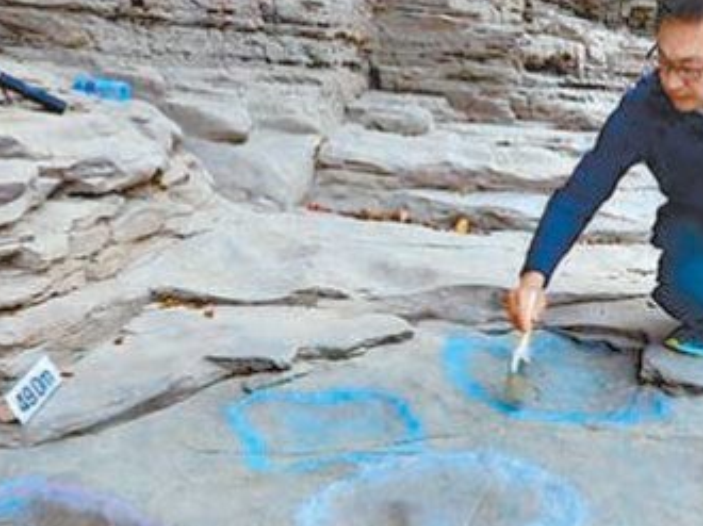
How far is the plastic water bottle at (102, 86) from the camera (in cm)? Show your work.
Edges: (72, 82), (132, 93)
Real span ≈ 31.6 cm
Apparent span = sqrt((132 - 72)^2 + (93 - 82)^2) = 61 px
Focal length ≈ 880 px
Depth = focal length * real span / apparent span = 880 * 31.6 / 61 = 455.9 cm
